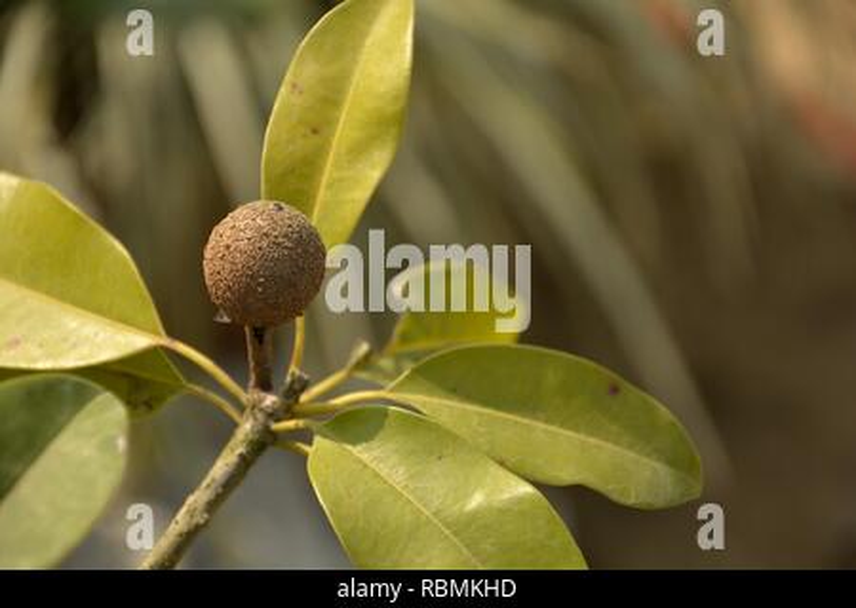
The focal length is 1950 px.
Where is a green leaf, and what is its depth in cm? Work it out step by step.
Position in the image: (556, 422)
Edges: (411, 369), (700, 475)
Span in the image = sqrt((700 - 411)**2 + (475 - 369)**2) = 308 px
Physical span ~ 8.5 cm
Depth = focal length * physical span / span in the image = 1950 * 8.5 / 308 = 53.8 cm
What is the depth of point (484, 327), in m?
0.596
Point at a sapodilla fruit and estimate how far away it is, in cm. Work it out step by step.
Position in the image: (263, 265)
Edges: (234, 322), (290, 206)
Span in the image = sqrt((290 - 234)**2 + (322 - 206)**2) = 129 px
Physical span ~ 3.2 cm
Depth = focal length * physical span / span in the image = 1950 * 3.2 / 129 = 48.4 cm
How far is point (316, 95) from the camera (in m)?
0.543
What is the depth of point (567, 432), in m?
0.535
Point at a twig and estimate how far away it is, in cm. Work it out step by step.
Position in the image: (231, 455)
Edges: (164, 569), (269, 331)
Span in the image = sqrt((269 - 164)**2 + (569 - 331)**2) = 260 px
Physical span ~ 6.6 cm
Depth = focal length * physical span / span in the image = 1950 * 6.6 / 260 = 49.5 cm
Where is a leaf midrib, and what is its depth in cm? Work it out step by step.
Position in the image: (546, 428)
Edges: (390, 390), (695, 481)
Span in the image = sqrt((695 - 390)**2 + (481 - 390)**2) = 318 px
Physical span ~ 8.7 cm
Depth = focal length * physical span / span in the image = 1950 * 8.7 / 318 = 53.3 cm
